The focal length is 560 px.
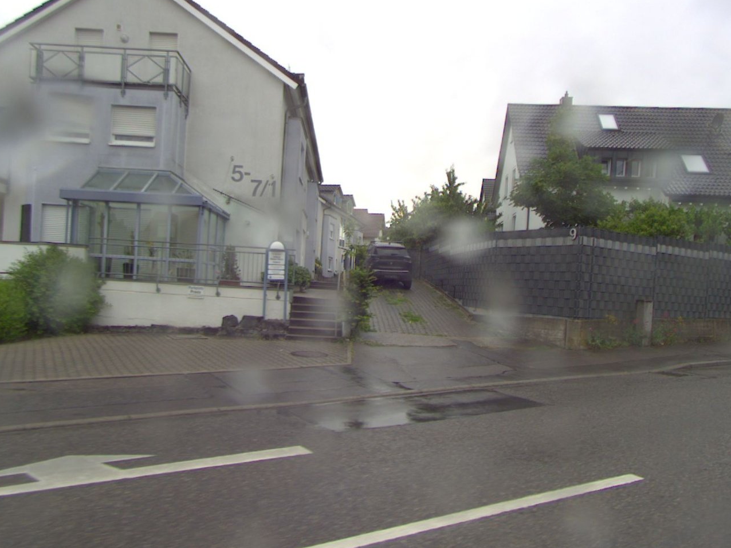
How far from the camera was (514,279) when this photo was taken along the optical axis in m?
14.8

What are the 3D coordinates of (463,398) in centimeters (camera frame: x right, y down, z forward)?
(132, 162, 770)

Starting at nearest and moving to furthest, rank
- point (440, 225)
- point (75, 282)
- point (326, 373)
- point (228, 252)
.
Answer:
point (326, 373)
point (75, 282)
point (228, 252)
point (440, 225)

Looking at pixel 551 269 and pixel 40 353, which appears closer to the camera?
pixel 40 353

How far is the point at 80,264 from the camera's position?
1323 cm

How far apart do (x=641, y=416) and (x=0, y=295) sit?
39.0 feet

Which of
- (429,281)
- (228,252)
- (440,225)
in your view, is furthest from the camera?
(440,225)

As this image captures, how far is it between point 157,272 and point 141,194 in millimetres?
2662

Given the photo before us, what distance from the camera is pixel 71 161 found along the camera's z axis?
15.8m

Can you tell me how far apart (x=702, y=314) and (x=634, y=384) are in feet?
28.7

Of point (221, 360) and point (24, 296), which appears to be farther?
point (24, 296)

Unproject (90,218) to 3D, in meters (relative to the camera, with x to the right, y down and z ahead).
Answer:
(-8.00, -1.55, 15.94)

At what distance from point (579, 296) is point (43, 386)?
1121 centimetres

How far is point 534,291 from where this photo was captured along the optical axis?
1416 cm

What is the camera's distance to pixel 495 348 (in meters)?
12.3

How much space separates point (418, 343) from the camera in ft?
40.7

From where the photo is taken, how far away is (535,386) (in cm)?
888

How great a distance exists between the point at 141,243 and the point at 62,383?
9581 millimetres

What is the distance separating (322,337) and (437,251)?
10585 mm

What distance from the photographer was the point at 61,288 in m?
12.5

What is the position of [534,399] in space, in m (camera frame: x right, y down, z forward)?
(2.34, 1.68, 8.00)

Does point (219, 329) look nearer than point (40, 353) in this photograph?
No

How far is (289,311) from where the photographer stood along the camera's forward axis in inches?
529
